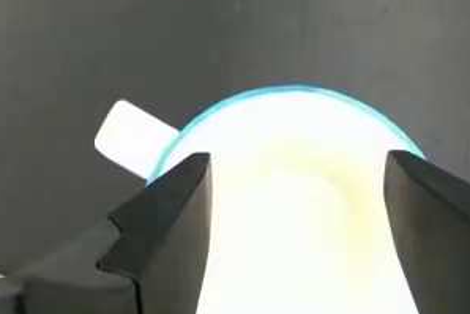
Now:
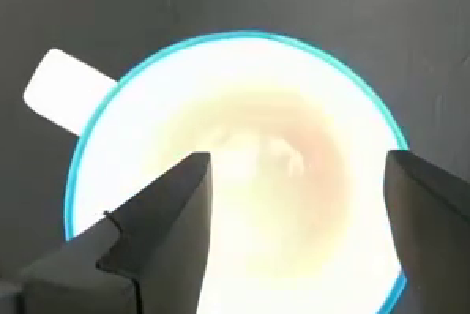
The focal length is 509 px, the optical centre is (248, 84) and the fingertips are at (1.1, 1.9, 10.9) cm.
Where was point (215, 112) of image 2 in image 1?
[266, 162]
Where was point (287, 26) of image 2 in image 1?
[328, 78]
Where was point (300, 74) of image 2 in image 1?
[340, 124]
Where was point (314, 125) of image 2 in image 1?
[356, 173]
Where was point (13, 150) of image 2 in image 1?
[85, 194]
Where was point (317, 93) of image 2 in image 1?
[359, 145]
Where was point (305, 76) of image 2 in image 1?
[345, 125]
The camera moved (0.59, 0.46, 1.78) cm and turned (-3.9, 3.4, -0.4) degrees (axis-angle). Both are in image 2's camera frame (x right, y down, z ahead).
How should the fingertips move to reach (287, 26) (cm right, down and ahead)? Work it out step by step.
In image 1: (328, 78)
Lens distortion: small, but there's too little parallax to triangulate reliably
Depth by eye ≈ 24.3 cm
Right of the camera = (x − centre x) × depth ÷ focal length = (287 − 248) × 24.3 ÷ 509 = 1.9 cm
Down from the camera = (y − centre y) × depth ÷ focal length = (26 − 84) × 24.3 ÷ 509 = -2.8 cm
From the fingertips = (right, down, depth) − fingertips = (1.9, -2.8, 24.3) − (1.1, 1.9, 10.9) = (0.8, -4.7, 13.4) cm
Between the fingers? no
